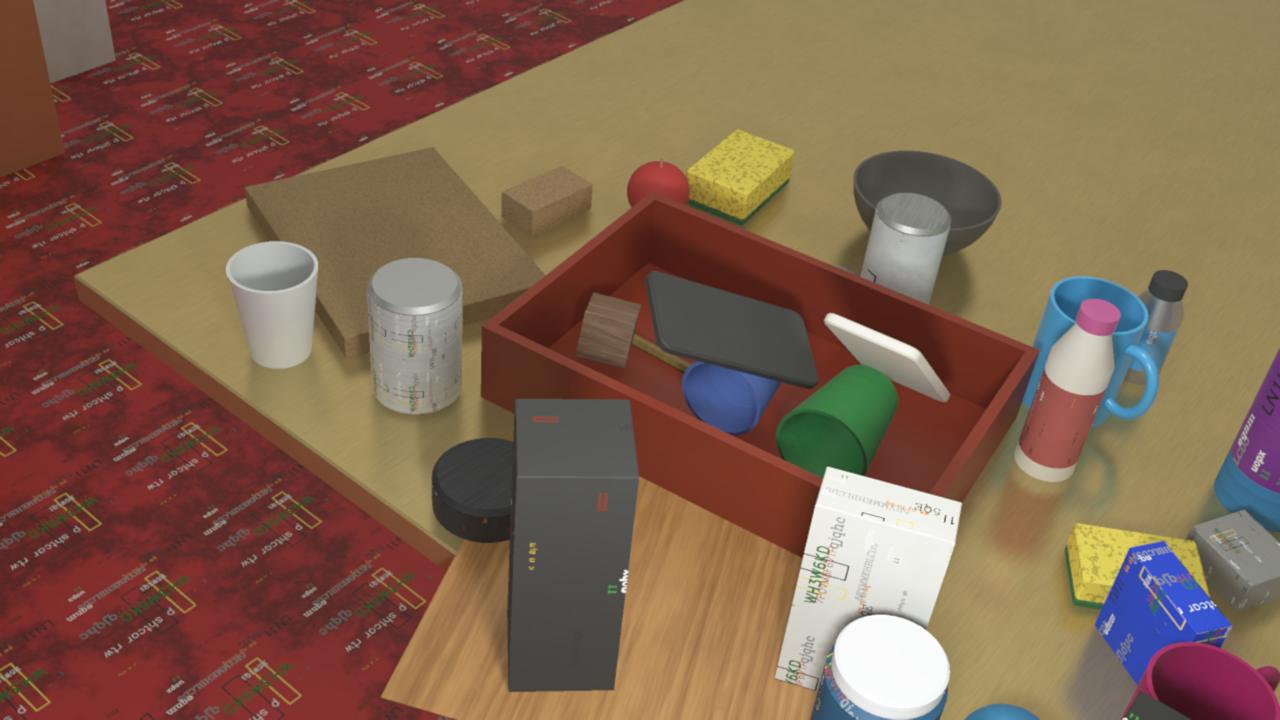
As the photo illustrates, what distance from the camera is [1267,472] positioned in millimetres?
1060

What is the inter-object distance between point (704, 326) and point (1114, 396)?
1.218ft

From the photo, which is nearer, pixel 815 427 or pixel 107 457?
pixel 815 427

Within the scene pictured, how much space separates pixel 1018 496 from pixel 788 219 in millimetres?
416

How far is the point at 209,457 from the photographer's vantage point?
213.9cm

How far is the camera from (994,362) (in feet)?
3.75

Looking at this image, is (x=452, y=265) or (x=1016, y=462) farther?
(x=452, y=265)

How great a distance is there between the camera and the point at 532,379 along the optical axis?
108.4 cm

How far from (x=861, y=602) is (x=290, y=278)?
0.57 m

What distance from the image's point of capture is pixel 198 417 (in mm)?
2207

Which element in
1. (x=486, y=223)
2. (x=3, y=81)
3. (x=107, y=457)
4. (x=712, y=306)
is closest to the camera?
(x=712, y=306)

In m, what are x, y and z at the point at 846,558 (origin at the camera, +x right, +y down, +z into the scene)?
(0.128, 0.123, 0.842)

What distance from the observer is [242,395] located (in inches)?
43.62

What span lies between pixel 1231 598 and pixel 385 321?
674 mm

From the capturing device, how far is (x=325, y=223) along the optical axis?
126.9 cm

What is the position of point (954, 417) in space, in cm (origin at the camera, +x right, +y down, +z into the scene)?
(26.9, 4.9, 115.9)

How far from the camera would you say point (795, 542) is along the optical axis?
39.99 inches

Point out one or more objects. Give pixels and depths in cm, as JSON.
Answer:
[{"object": "bowl", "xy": [934, 182], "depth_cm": 140.4}, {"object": "cube", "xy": [608, 330], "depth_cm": 114.2}]
